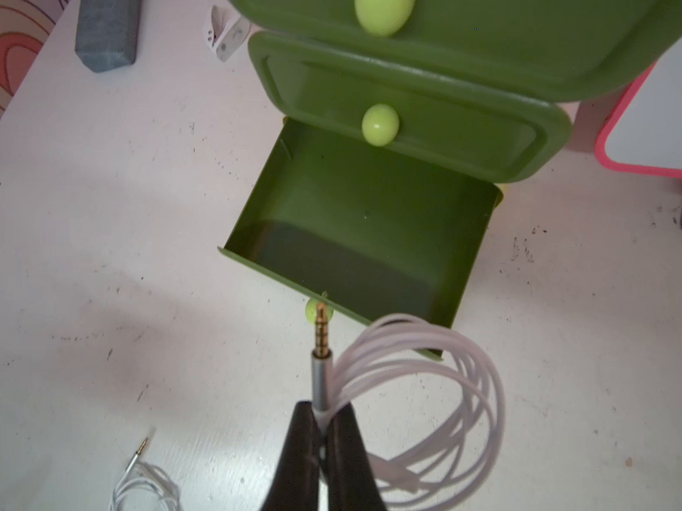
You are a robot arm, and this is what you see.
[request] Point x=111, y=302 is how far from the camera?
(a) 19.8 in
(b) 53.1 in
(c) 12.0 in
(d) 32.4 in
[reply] c
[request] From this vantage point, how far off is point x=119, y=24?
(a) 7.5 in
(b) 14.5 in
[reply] b
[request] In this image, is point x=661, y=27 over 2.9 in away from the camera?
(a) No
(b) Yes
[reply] b
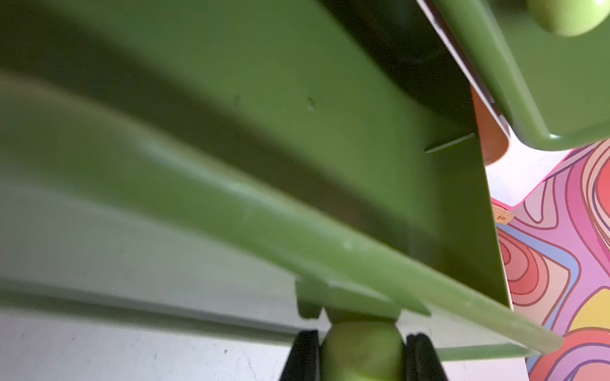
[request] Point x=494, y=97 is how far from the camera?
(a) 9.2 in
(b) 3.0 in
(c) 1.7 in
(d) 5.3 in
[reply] d
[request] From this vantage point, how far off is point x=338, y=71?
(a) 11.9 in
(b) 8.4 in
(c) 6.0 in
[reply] c
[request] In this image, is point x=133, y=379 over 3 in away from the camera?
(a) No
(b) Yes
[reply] b
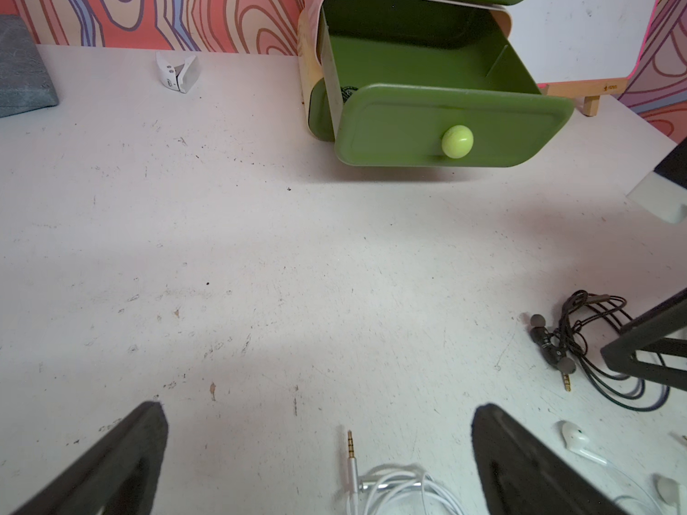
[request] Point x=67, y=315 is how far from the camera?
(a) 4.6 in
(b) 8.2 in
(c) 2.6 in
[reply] b
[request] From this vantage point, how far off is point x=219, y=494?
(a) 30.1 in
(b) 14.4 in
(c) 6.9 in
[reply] c
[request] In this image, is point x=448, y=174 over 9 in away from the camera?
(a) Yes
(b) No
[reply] a
